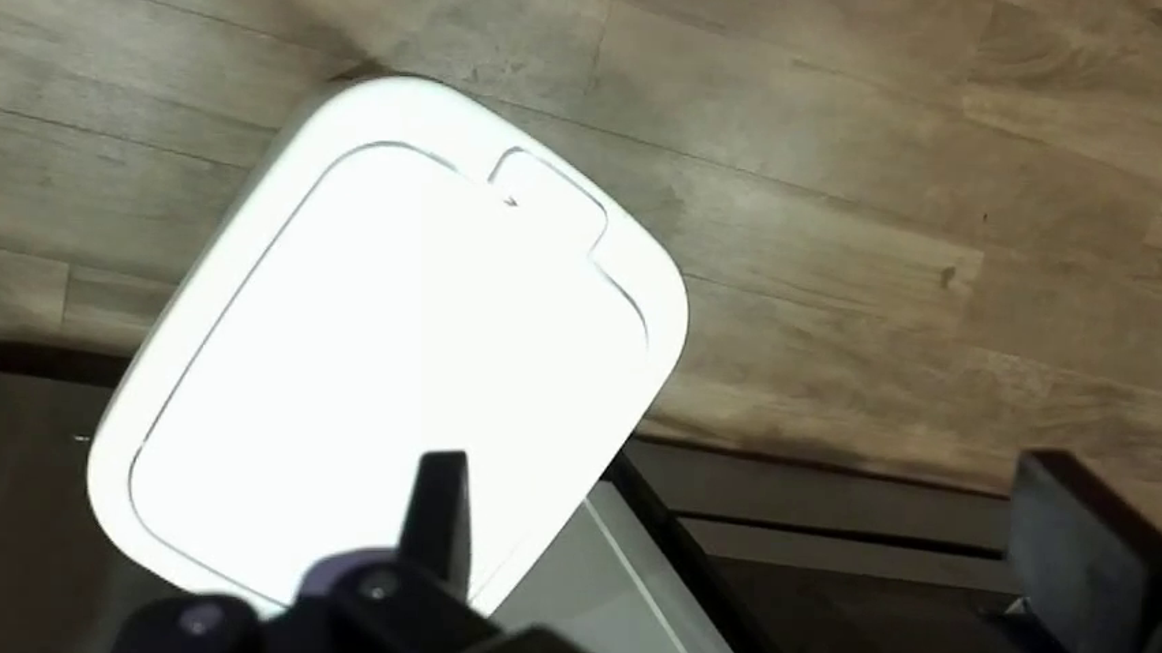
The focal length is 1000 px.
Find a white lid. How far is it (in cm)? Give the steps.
Location: (427, 306)
Edges: (201, 261), (573, 509)
Apparent size = sqrt((573 - 201)^2 + (509 - 261)^2) = 447 px
True size ≈ 31.4 cm
Distance = focal length * true size / apparent size = 1000 * 31.4 / 447 = 70.2 cm
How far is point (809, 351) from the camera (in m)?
1.443
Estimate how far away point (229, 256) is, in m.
0.622
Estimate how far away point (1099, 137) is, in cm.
143.2
